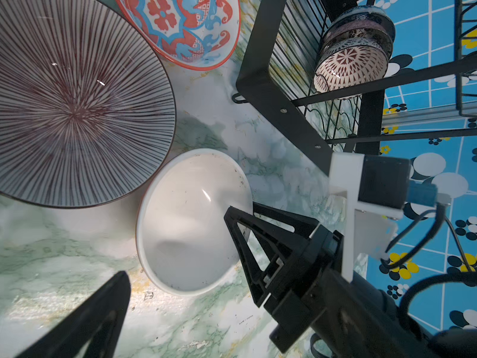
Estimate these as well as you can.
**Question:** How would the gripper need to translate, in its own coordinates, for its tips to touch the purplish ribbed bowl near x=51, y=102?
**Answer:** Go 12.3cm left, 6.3cm up and 8.6cm forward.

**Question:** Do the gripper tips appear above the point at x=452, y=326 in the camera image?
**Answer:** Yes.

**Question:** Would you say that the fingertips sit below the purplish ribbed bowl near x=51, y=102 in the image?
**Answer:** Yes.

